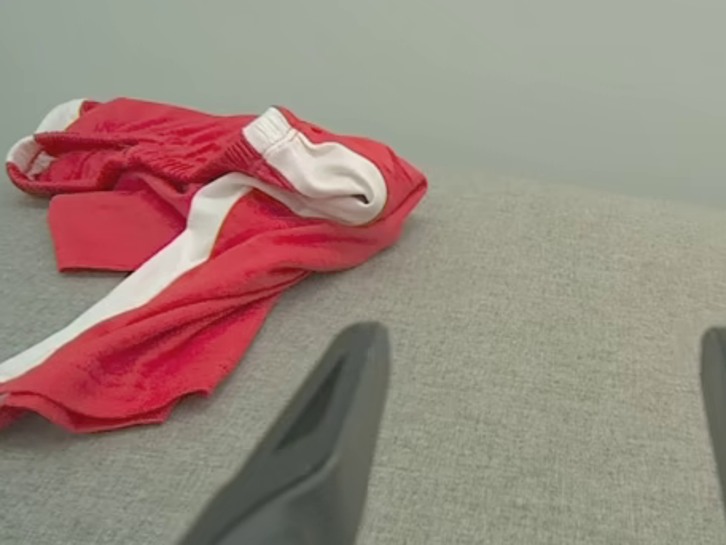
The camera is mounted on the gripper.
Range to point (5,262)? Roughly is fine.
0.39 metres
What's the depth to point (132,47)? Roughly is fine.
0.85 metres
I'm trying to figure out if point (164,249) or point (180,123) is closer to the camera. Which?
point (164,249)
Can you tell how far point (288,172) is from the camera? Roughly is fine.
0.35 metres
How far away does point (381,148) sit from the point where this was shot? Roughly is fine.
0.37 metres
